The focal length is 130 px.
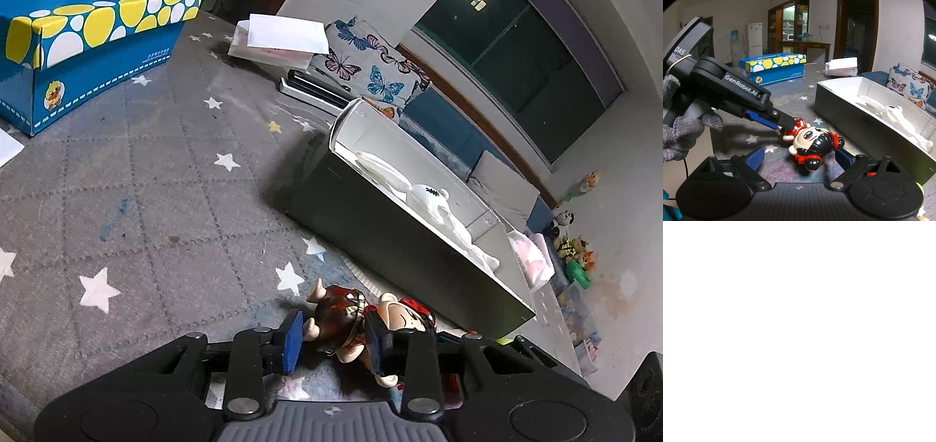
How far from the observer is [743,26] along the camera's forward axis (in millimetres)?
3121

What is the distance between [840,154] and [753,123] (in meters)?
0.197

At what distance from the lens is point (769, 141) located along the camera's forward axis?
0.711ft

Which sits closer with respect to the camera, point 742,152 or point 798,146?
point 798,146

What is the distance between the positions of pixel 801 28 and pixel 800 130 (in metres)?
3.512

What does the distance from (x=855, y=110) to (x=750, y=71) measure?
1.058 feet

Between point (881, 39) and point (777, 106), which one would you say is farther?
point (881, 39)

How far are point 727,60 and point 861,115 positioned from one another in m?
4.623

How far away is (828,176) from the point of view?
16.4 cm

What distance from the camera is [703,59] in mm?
81

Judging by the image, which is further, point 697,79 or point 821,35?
point 821,35

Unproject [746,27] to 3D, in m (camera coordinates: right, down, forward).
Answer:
(-1.730, -2.954, 3.078)

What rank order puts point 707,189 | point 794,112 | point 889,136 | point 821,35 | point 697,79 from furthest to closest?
1. point 821,35
2. point 794,112
3. point 889,136
4. point 697,79
5. point 707,189

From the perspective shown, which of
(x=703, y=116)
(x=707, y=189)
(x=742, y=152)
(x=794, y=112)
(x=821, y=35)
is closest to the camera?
(x=707, y=189)

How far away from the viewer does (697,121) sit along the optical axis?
11.2cm

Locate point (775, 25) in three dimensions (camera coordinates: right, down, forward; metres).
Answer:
(-0.842, -3.145, 3.411)

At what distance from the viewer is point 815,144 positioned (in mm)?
137

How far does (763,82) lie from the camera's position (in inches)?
16.10

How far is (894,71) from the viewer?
4.002 feet

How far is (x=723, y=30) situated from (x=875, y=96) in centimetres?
465.0

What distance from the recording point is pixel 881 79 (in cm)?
121.7

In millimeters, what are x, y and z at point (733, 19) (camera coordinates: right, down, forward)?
(-2188, -3276, 2806)

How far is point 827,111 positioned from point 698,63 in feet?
0.764
